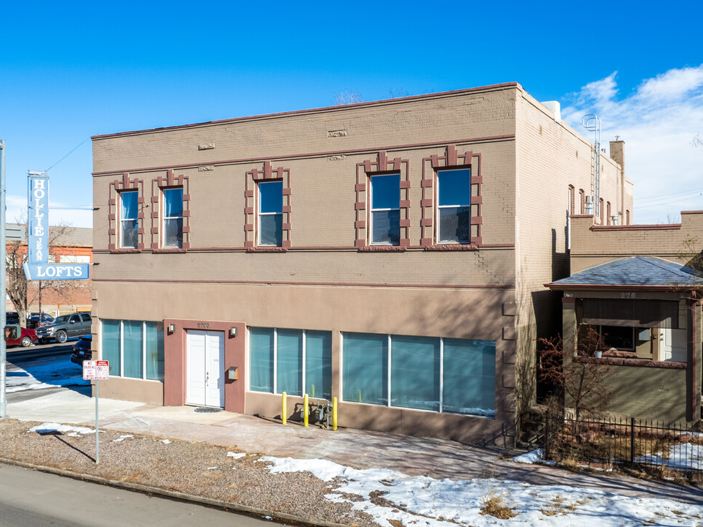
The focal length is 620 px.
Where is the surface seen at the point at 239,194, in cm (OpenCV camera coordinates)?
(-343, -211, 1895)

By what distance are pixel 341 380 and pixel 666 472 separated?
8237mm

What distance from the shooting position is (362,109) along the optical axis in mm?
17091

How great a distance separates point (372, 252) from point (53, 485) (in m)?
9.19

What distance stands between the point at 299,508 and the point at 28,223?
14.5m

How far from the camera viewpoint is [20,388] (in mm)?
23565

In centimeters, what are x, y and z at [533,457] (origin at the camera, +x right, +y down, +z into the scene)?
(409, 437, 1387)

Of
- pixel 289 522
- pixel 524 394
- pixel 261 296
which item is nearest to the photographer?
pixel 289 522

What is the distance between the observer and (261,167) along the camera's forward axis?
18.6 metres

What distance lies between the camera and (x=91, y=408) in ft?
65.4

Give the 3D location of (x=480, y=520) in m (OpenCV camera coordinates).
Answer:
(2.13, 4.23, 10.20)

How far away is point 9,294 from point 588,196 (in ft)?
140

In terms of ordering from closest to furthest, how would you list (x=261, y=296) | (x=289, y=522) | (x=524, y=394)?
(x=289, y=522) → (x=524, y=394) → (x=261, y=296)

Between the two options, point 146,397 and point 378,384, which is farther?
point 146,397

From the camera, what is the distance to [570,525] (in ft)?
32.5

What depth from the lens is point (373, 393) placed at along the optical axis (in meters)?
16.8

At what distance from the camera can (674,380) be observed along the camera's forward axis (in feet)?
50.9

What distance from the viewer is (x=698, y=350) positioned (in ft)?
50.1

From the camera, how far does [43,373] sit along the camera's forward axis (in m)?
27.4

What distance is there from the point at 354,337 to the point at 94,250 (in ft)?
33.8

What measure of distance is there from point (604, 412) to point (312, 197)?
9.79m

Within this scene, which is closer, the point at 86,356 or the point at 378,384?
the point at 378,384

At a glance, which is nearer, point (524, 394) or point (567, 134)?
point (524, 394)
